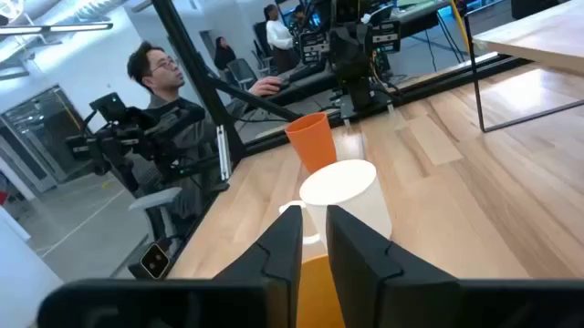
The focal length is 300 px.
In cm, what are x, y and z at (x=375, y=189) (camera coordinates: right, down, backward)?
(8.9, 2.4, -30.7)

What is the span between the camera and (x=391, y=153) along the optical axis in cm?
53.0

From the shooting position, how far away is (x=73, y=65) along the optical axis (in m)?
4.32

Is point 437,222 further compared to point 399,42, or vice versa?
point 399,42

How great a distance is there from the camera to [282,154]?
74.5cm

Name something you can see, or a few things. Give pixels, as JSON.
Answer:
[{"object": "seated person", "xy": [160, 87]}]

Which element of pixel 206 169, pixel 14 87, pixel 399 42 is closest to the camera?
pixel 399 42

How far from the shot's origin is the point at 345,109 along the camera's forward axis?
0.76 m

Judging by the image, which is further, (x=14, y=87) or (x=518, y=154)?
(x=14, y=87)

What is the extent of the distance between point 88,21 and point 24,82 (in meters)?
1.24

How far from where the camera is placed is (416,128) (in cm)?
57.6

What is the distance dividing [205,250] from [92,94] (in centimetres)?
507.2

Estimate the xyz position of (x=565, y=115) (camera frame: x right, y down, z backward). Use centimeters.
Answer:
(40.3, -7.5, -43.0)

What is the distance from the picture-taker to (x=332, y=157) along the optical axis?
539 mm

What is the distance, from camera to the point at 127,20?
174.43 inches

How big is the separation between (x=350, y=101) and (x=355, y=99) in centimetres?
5.3

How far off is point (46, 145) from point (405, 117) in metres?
5.34

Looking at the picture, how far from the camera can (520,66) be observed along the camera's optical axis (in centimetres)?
65.6
